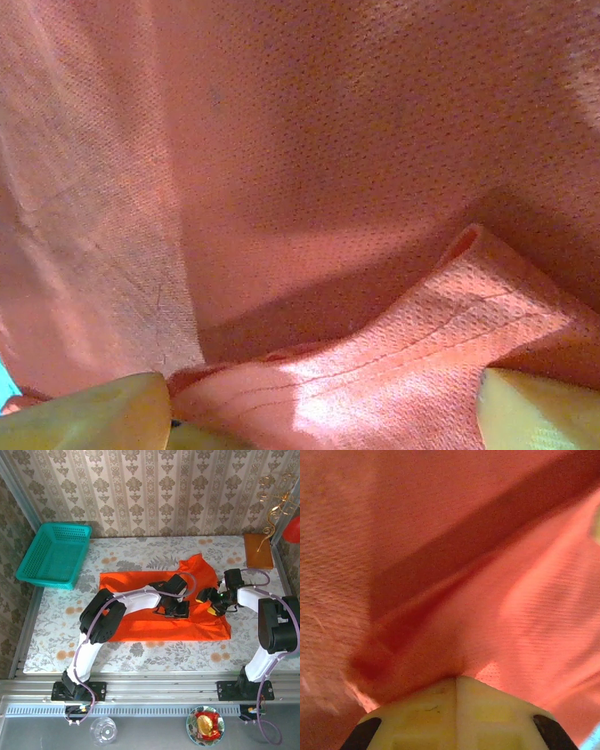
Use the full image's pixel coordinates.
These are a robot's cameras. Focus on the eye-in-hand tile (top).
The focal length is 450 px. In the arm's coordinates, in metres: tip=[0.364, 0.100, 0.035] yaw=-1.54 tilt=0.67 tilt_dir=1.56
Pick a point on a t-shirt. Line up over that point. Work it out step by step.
T-shirt: at (385, 383)
Spot straight below the gripper: (360, 357)
Offset right in the image ≈ 0.006 m
Offset up in the image ≈ -0.007 m
Image right, in the arm's axes = (cos(yaw), sin(yaw)) = (cos(-1.54), sin(-1.54)) = (0.031, -1.000)
Image up, in the arm's axes = (-sin(yaw), cos(yaw)) = (1.000, 0.031)
Move = offset right × image right + offset up × image up = 0.006 × (0.031, -1.000) + (-0.007) × (1.000, 0.031) = (-0.007, -0.006) m
Goal = tip + move = (0.364, 0.100) + (-0.007, -0.006) = (0.357, 0.094) m
Distance to move = √((-0.007)² + (-0.006)²) = 0.009 m
Lined up to begin with (within 0.02 m)? 0.009 < 0.02, so yes
